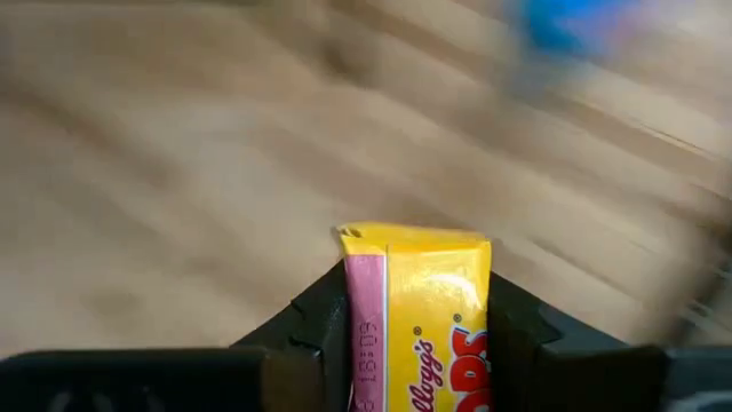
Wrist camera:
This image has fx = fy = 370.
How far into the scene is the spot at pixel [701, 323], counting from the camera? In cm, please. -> 25.5 centimeters
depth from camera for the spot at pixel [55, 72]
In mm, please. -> 374 millimeters
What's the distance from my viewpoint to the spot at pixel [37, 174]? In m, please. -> 0.385 meters
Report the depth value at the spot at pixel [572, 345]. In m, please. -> 0.057 meters
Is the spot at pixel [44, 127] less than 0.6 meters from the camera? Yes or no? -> Yes
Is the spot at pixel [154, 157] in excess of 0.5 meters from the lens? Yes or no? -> No
